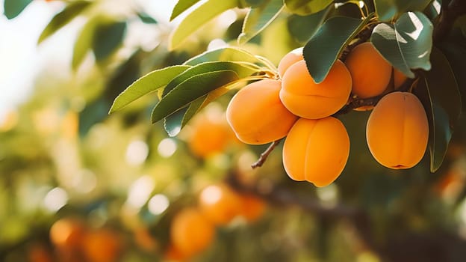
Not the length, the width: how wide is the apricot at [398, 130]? Approximately 0.042 m.
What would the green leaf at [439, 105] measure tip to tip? Approximately 0.082 m.
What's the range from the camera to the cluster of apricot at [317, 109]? Approximately 0.687 m.
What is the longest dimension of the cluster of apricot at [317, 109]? Approximately 0.136 m.
